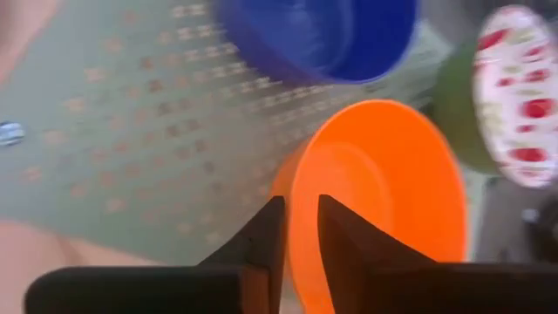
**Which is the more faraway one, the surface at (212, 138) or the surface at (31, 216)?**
surface at (212, 138)

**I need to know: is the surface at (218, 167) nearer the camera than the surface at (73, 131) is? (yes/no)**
No.

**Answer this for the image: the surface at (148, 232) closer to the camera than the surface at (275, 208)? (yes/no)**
No.

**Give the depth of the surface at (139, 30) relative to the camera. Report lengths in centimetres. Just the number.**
13.6

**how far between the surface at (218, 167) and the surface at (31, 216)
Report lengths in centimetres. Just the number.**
7.8

